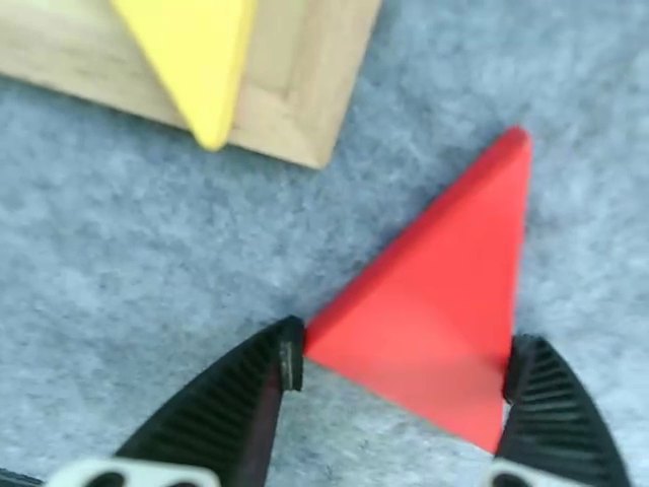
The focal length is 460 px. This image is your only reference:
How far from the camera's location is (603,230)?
0.311 ft

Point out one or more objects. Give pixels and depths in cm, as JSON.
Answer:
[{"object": "red triangle", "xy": [446, 304], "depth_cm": 9.6}]

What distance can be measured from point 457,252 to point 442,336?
2.3 cm

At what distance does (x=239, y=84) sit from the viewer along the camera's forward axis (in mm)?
72

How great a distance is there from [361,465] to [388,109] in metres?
0.11

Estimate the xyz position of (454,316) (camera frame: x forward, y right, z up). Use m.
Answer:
(0.098, 0.025, -0.015)

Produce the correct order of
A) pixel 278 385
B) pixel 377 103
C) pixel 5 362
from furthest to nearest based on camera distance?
pixel 5 362
pixel 278 385
pixel 377 103

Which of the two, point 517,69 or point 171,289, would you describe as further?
point 171,289

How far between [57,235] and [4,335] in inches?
1.66

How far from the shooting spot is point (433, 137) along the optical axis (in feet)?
0.28

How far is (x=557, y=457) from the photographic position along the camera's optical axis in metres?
0.08

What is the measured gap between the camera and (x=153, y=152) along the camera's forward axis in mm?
90

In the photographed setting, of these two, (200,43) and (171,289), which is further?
(171,289)

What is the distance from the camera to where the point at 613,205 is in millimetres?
91

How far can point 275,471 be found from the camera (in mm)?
146

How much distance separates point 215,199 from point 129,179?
1.7cm

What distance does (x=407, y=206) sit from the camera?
0.306 feet

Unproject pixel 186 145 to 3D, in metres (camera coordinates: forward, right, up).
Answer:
(0.088, -0.029, 0.019)
